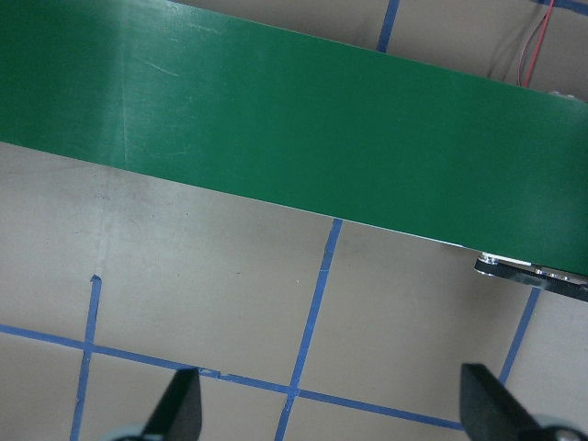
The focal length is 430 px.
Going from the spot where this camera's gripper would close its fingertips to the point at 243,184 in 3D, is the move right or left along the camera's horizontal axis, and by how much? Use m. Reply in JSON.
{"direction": "left", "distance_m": 0.058}

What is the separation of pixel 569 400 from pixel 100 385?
0.560 metres

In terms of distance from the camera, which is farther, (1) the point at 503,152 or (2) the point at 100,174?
(2) the point at 100,174

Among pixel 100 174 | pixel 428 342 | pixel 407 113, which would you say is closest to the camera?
pixel 407 113

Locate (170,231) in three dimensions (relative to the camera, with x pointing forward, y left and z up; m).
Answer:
(0.470, 0.138, -0.013)

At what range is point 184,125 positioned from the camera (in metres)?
0.375

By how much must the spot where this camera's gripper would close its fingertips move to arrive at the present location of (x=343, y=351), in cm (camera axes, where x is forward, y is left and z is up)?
(33.7, -4.3, -9.5)

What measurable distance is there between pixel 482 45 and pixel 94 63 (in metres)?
0.367

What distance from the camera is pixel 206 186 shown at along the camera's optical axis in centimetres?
38.5

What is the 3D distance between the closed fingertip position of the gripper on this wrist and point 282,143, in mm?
252

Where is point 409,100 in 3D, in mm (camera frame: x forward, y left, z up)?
(368, -98, 103)

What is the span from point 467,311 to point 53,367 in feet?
1.599

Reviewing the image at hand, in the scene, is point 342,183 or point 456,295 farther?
point 456,295

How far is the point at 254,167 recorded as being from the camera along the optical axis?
15.01 inches

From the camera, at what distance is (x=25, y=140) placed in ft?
1.233

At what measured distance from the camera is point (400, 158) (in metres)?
0.378

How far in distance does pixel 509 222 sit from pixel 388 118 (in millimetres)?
147

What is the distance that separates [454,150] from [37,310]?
482 millimetres

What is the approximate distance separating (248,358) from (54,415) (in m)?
0.252

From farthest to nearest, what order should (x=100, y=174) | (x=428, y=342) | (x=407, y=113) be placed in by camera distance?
(x=428, y=342) → (x=100, y=174) → (x=407, y=113)

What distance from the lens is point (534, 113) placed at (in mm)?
368

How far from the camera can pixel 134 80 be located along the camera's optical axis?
369 mm

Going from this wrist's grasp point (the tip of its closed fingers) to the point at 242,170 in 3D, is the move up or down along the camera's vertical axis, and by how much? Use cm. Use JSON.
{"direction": "up", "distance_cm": 10.2}

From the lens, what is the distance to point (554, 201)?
385mm

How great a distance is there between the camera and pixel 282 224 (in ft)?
1.529

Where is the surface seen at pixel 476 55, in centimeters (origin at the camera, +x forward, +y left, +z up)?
(42.8, -18.1, 16.5)

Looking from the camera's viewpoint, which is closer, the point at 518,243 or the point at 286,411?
the point at 518,243
